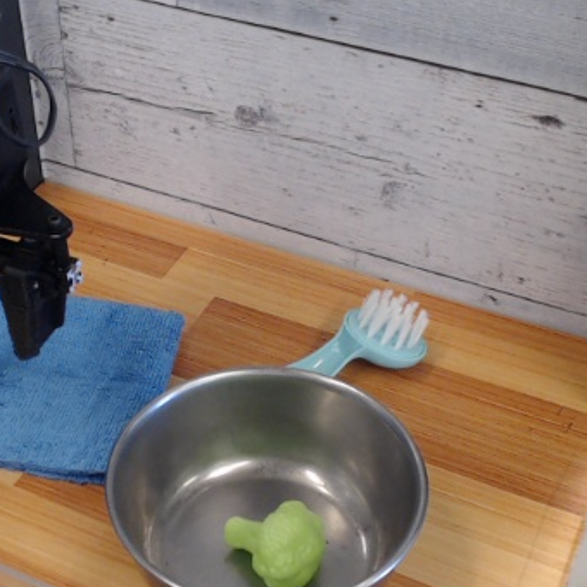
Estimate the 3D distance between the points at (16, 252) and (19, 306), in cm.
2.1
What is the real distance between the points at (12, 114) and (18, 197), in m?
0.03
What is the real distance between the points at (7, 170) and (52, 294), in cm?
5.3
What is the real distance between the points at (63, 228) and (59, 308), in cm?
5.5
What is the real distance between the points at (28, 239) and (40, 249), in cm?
0.8
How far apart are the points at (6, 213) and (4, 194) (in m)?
0.01
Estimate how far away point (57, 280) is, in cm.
39.8
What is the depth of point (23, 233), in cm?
38.4
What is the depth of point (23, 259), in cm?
39.4
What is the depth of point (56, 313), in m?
0.43
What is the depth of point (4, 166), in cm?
40.1
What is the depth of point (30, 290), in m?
0.40
